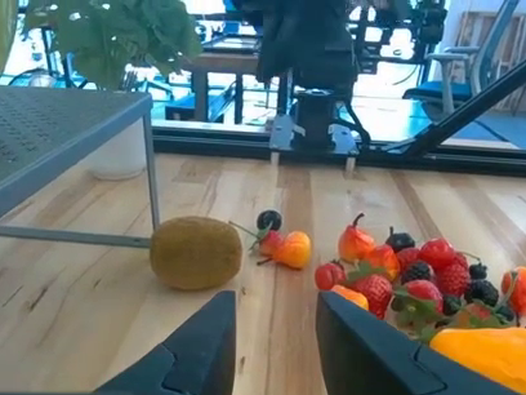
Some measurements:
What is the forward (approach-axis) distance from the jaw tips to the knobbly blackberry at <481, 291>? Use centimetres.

18.7

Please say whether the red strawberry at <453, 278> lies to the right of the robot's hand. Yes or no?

Yes.

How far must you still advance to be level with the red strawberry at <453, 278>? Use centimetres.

20.1

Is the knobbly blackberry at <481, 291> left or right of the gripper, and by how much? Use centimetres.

right by 16.9

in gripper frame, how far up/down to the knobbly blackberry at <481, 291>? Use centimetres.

down by 9.2

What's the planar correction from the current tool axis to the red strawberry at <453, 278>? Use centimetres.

right by 15.3 / down by 8.8

